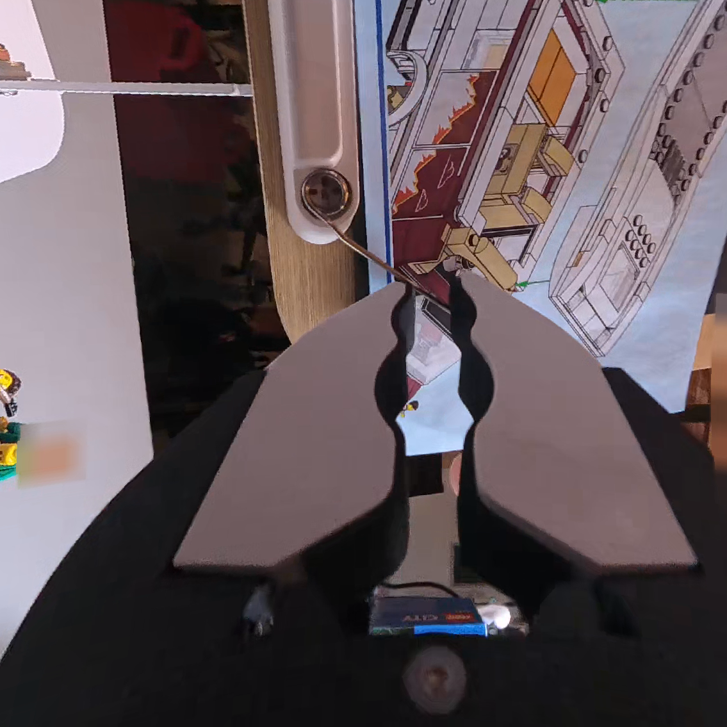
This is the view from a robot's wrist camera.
Pixel column 691, row 506 appears at a camera distance of 67 mm.
The camera's distance to pixel column 364, row 19 comes out to 101 mm.
The camera's distance to pixel column 158, row 212 comes out to 1777 mm.
From where the picture was taken, pixel column 627, row 319 is about 160 mm away.
The scene depth at pixel column 500, row 501 is 71 mm.
Pixel column 640, row 469 sits 72 mm from the camera.
Pixel column 627, row 319 and pixel column 364, row 19 are 120 mm apart.
